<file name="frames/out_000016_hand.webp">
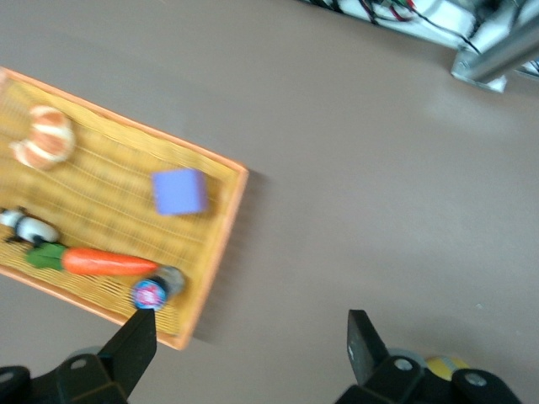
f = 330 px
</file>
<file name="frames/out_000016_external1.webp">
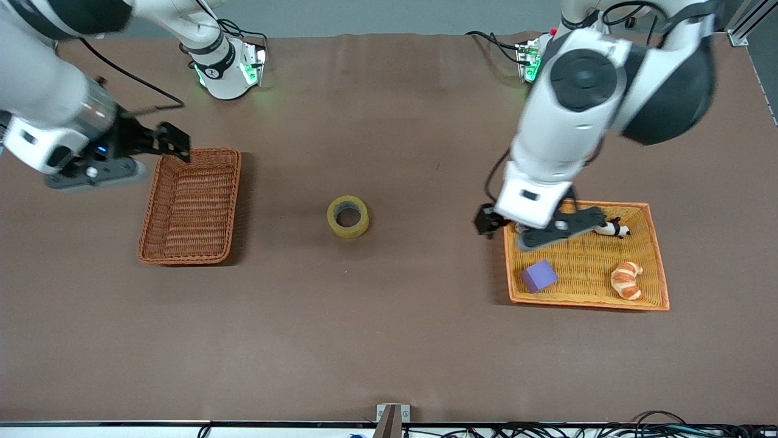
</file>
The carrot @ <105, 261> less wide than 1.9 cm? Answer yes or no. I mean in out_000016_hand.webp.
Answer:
no
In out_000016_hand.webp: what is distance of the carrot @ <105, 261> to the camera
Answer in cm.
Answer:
50.4
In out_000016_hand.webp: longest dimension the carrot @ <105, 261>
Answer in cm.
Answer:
14.3
